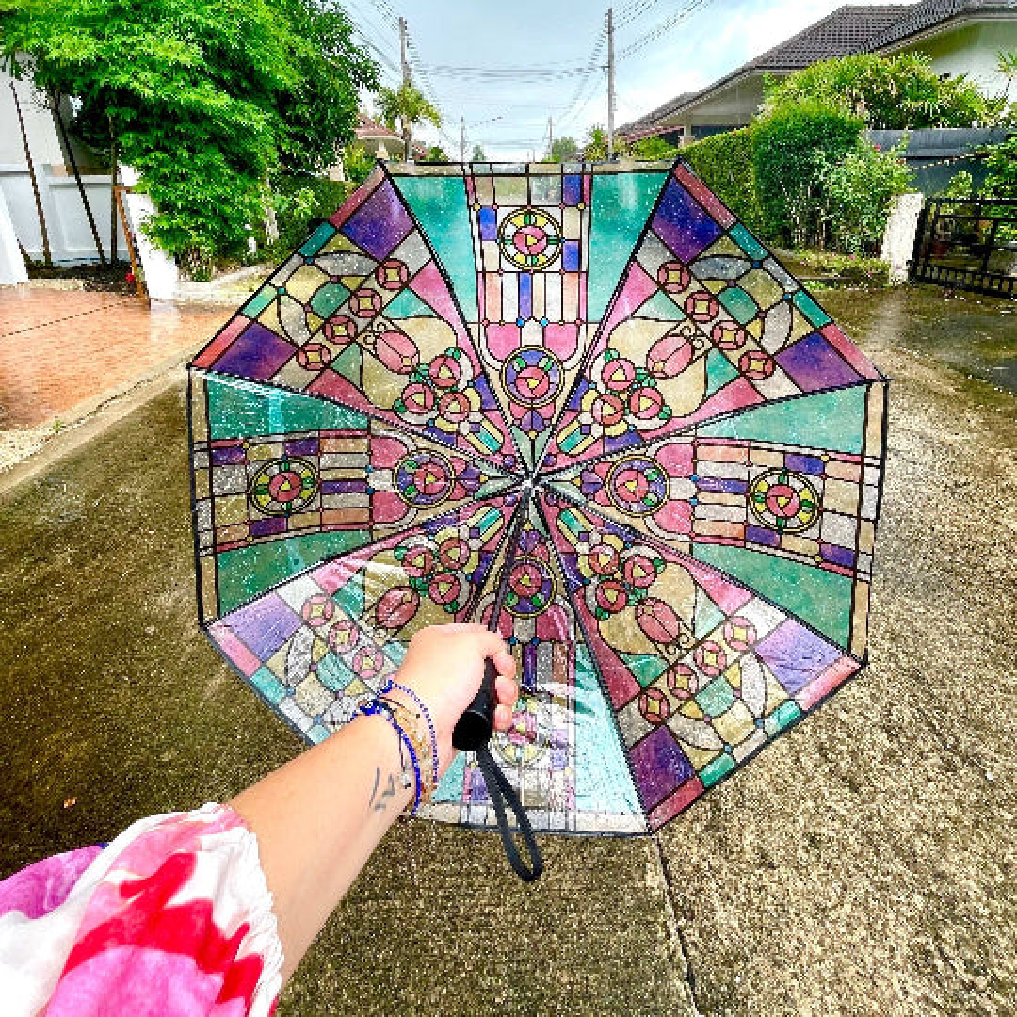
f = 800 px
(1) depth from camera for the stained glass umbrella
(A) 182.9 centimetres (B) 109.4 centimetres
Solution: B
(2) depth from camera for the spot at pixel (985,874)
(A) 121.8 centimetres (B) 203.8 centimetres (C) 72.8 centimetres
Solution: A
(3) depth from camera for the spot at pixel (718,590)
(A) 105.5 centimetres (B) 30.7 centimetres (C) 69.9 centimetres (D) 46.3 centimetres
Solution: A
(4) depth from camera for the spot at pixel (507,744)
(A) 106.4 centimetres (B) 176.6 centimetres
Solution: A
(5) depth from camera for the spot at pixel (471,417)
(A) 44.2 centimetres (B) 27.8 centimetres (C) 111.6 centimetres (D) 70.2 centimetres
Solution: C
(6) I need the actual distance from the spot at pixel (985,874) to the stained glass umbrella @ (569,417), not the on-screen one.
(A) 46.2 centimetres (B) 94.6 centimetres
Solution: B
